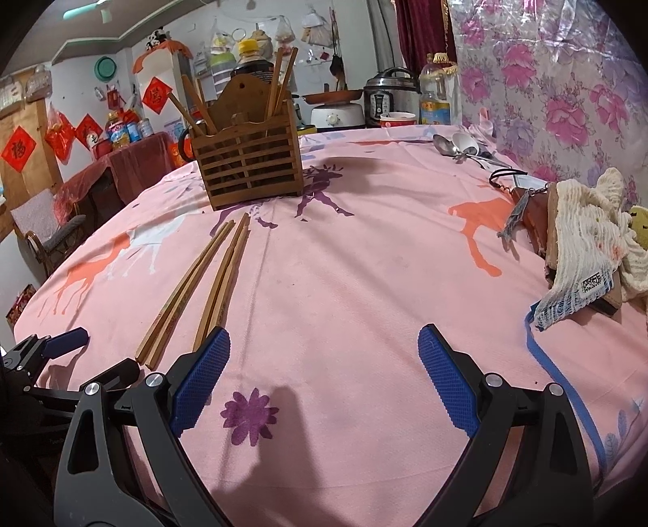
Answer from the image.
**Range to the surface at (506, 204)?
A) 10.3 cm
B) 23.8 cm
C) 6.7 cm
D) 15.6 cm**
B

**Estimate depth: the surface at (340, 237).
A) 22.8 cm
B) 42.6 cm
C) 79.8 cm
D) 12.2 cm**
A

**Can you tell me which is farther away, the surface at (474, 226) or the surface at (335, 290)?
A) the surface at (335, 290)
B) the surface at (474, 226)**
B

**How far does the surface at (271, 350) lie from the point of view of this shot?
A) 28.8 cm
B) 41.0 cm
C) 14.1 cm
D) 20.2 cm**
C

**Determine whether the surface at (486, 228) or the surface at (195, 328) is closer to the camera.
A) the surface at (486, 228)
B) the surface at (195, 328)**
B

